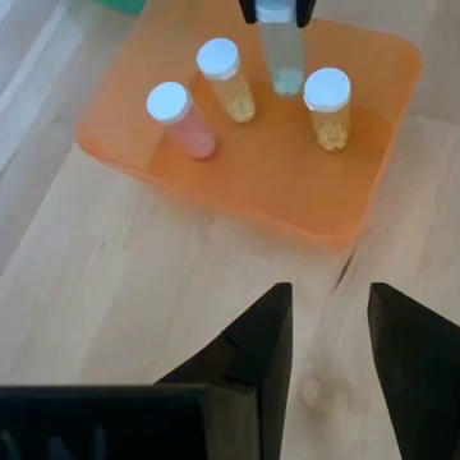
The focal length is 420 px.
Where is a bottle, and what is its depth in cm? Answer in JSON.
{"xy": [171, 107], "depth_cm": 25.0}
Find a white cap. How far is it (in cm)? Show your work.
Position in the image: (327, 90)
Endpoints: (304, 90), (350, 90)
Span in the image = 350 - 304 = 46 px
Real span ≈ 2.6 cm
Depth = focal length * real span / span in the image = 420 * 2.6 / 46 = 23.7 cm
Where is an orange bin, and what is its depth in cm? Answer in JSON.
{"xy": [299, 189], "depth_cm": 29.6}
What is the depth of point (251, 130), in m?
0.314
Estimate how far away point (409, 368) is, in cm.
7.7
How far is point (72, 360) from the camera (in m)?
0.288
